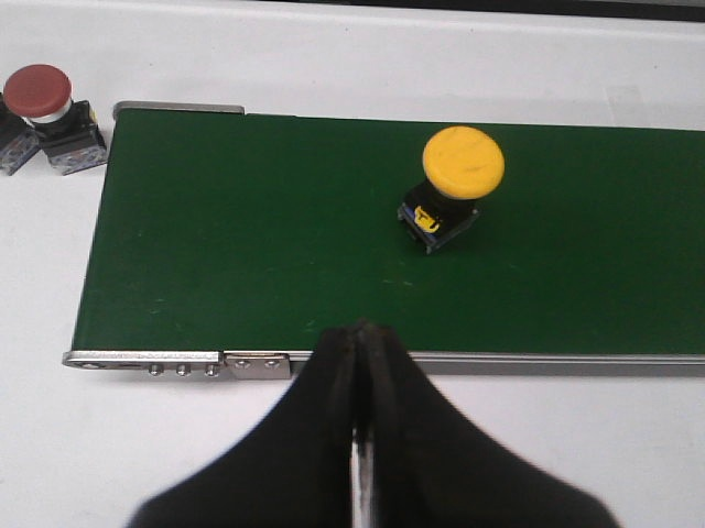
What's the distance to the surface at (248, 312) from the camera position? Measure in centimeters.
about 29.0 cm

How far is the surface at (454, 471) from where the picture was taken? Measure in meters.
about 0.064 m

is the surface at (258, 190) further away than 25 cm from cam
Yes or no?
yes

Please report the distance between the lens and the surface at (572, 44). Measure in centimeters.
about 47.3 cm

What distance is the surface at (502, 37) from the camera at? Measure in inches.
about 18.5 in

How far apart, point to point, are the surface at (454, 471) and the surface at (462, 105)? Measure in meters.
about 0.406 m

